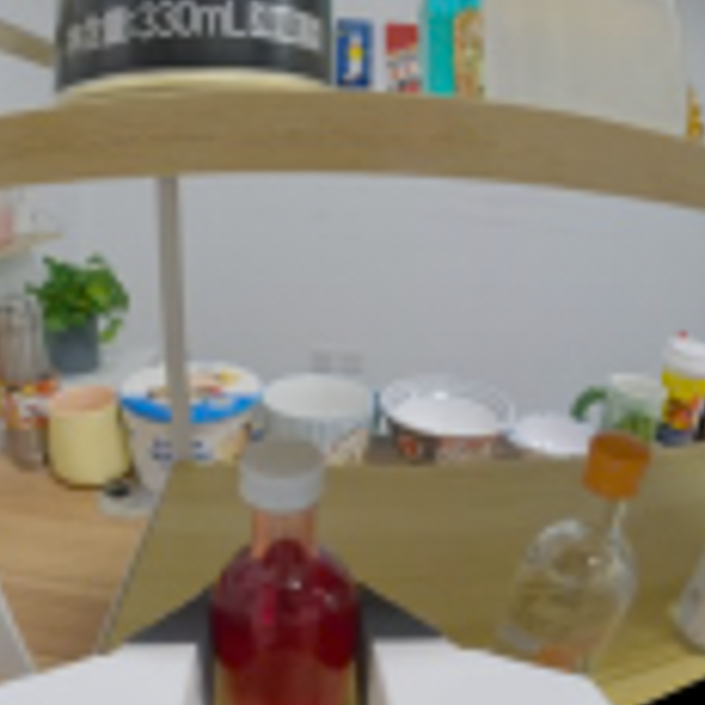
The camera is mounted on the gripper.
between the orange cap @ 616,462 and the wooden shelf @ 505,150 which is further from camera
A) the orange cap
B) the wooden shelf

A

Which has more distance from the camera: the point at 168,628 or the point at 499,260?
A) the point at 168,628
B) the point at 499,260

B

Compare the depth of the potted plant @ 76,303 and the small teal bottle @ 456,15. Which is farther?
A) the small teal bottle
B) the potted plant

B

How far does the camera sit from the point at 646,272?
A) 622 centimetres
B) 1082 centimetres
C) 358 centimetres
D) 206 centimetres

D

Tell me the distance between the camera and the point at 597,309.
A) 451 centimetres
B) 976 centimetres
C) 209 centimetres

C

